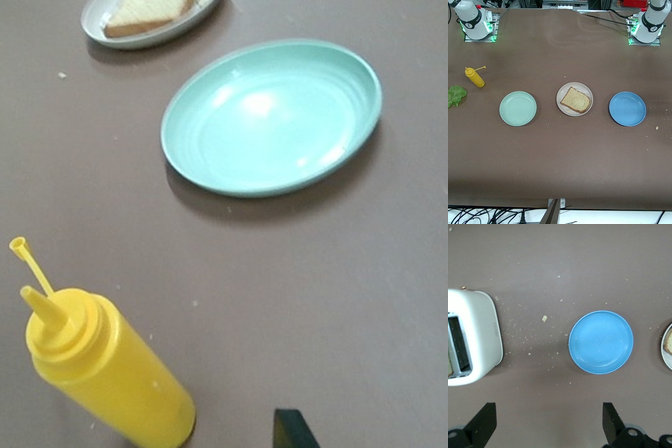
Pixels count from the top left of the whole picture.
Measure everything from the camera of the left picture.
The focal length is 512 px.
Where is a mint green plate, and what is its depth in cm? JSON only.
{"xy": [274, 115], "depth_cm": 48.5}
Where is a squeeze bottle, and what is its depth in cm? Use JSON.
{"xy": [107, 372], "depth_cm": 23.6}
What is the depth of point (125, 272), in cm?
43.7
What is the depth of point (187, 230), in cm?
44.2
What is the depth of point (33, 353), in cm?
23.0
